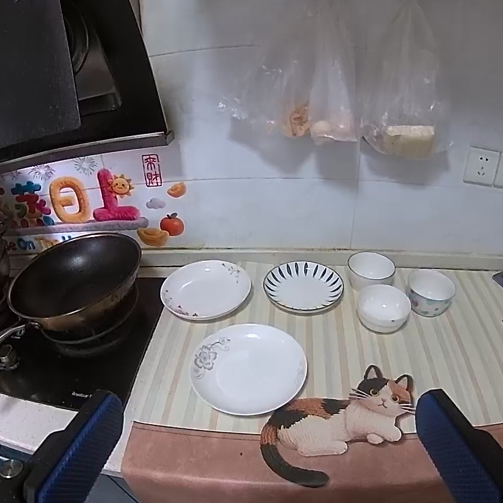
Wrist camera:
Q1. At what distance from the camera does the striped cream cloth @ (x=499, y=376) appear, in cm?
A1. 59 centimeters

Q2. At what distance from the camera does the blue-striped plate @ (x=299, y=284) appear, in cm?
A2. 84 centimeters

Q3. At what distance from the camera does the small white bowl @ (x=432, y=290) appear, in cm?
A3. 75 centimeters

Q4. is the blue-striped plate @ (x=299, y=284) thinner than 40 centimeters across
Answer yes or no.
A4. Yes

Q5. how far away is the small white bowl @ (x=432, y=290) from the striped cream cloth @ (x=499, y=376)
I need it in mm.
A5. 251 millimeters

